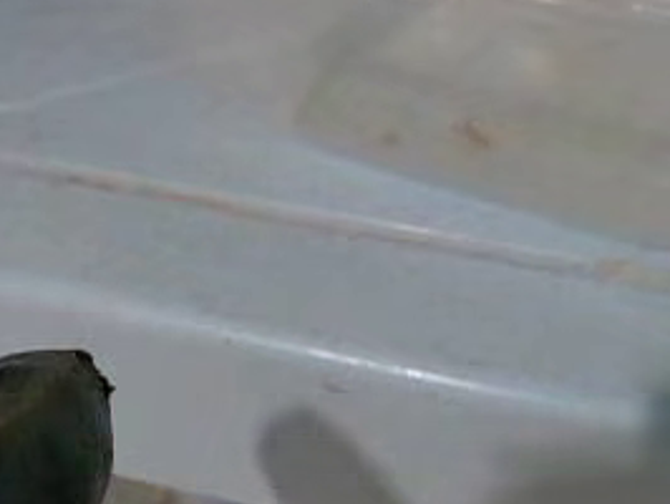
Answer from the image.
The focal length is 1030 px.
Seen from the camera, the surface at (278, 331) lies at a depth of 15.5 cm.
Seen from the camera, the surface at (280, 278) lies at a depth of 16.7 cm.
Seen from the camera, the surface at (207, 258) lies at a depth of 17.1 cm.
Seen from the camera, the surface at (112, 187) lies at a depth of 18.8 cm.
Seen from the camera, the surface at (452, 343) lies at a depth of 15.3 cm.
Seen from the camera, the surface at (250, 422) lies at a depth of 15.9 cm.
